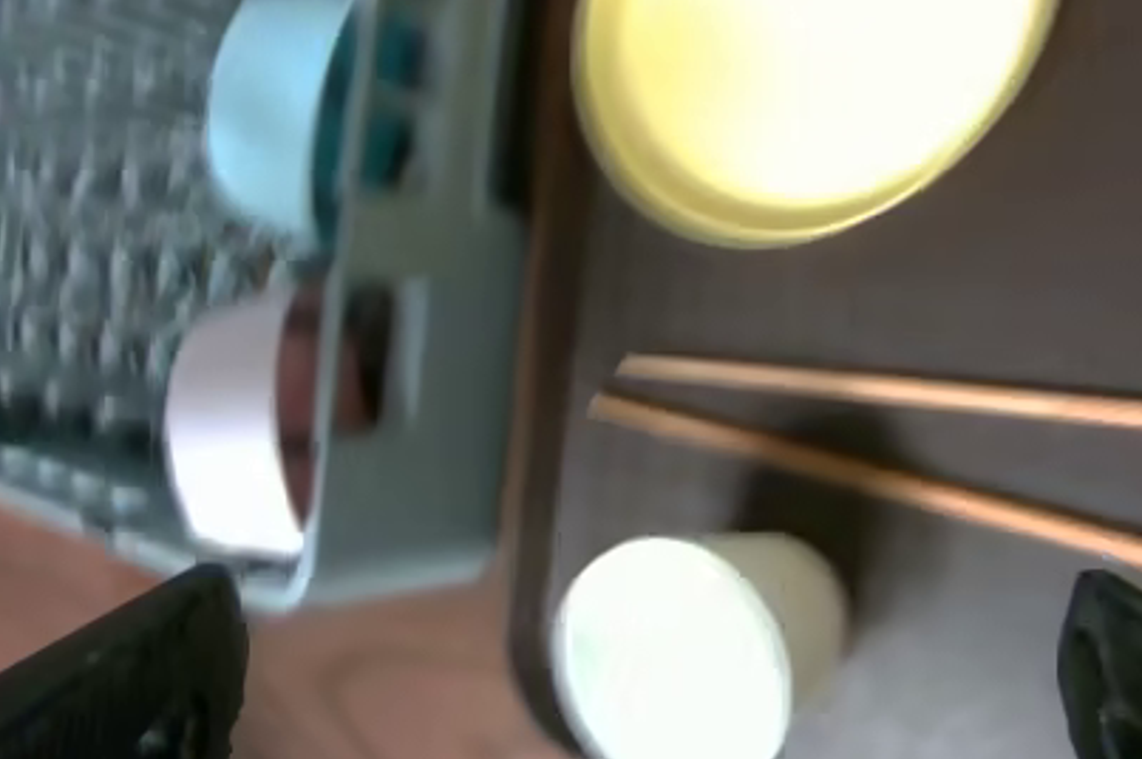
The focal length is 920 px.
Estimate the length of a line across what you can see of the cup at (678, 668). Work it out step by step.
True size ~ 9.3 cm
Opposite edges: (553, 668), (834, 668)
Size in the image = 834 - 553 = 281 px
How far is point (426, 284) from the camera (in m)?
0.382
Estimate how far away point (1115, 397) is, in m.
0.292
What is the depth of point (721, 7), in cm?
37.7
